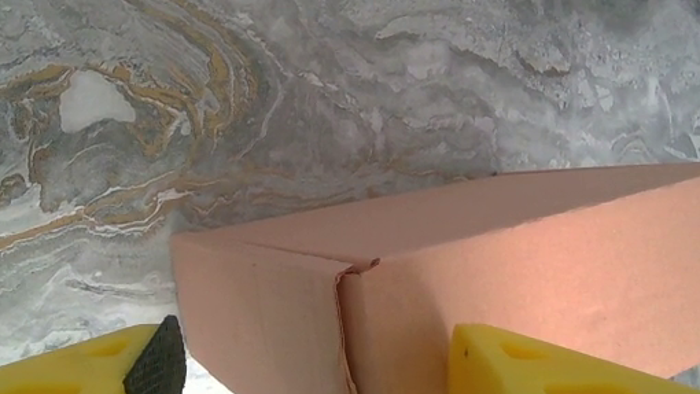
does the paper box at pixel 321,315 fall within 0.72 inches of gripper tips -> Yes
